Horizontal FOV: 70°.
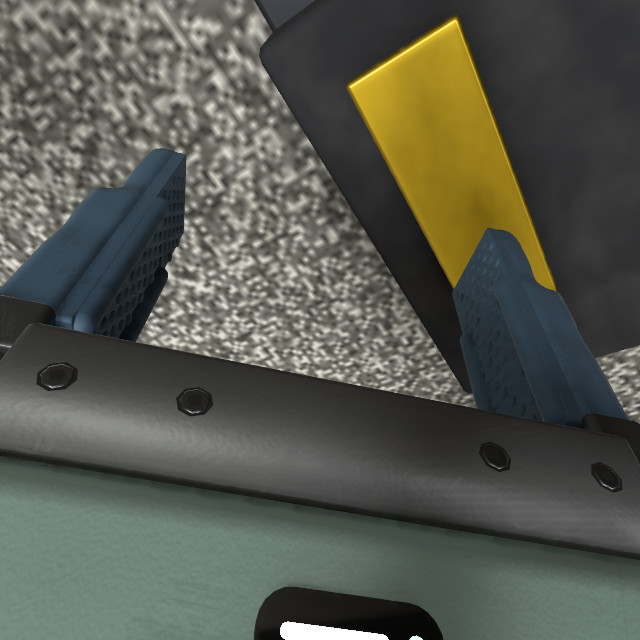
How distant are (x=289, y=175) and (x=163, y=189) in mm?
219

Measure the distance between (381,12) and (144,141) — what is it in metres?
0.197

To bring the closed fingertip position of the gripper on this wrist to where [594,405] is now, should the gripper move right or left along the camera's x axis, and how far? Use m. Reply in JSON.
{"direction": "right", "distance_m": 0.052}

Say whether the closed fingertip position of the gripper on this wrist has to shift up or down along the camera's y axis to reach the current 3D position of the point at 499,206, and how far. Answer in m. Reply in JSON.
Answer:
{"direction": "up", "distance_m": 0.026}

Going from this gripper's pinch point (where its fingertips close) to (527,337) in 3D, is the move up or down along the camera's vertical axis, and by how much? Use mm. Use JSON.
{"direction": "down", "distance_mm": 34}

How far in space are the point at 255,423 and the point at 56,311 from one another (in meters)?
0.045

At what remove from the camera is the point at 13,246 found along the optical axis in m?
0.384

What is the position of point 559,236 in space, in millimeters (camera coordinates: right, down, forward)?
(127, -44, 244)

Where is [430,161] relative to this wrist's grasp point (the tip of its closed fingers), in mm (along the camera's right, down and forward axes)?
(47, -44, 63)

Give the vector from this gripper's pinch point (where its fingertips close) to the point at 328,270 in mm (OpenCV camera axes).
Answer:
(3, -11, 227)

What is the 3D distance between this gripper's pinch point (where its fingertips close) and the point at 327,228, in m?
0.205

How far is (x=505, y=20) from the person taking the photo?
0.601ft

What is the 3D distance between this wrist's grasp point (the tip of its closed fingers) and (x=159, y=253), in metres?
0.055

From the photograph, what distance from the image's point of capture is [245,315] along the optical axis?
0.416m

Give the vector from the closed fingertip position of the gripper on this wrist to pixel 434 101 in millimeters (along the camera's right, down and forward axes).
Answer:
(45, -64, 45)

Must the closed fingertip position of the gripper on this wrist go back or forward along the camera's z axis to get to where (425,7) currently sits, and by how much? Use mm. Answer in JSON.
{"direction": "forward", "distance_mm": 32}

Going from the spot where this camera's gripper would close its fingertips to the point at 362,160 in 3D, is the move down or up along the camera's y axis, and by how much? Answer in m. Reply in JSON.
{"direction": "up", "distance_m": 0.049}

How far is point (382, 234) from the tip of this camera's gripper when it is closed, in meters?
0.107

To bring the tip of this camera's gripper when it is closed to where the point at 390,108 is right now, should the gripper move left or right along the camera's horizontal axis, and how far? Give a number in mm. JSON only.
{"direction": "right", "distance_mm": 27}

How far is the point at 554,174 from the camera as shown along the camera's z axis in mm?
222
